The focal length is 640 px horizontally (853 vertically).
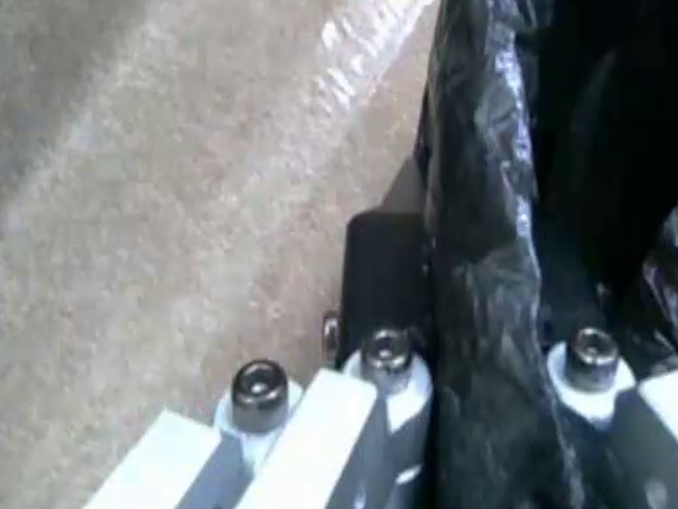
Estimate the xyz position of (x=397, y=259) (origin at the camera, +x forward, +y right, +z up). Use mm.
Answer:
(114, 11, 0)

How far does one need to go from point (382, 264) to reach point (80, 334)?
0.265 metres

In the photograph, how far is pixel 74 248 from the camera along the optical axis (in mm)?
347

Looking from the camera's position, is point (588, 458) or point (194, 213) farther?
point (194, 213)

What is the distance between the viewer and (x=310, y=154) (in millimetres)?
370

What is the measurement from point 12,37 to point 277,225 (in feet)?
0.556

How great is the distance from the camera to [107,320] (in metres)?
0.341

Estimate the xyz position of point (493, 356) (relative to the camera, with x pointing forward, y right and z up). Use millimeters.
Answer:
(93, 23, -11)

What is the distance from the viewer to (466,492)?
0.304ft

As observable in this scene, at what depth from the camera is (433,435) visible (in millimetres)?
100

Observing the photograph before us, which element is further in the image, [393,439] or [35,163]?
[35,163]

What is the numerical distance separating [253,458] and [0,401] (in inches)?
11.15

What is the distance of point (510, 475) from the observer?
9.0cm

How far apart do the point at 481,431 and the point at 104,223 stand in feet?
0.979

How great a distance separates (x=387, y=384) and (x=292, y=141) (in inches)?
11.13

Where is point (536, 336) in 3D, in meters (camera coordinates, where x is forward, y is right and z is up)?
(0.094, 0.029, -0.009)

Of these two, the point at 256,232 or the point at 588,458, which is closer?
the point at 588,458

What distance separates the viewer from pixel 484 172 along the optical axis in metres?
0.102

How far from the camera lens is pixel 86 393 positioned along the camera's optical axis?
1.091 feet

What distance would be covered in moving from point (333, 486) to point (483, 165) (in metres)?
0.047

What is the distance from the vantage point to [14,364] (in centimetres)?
33.2
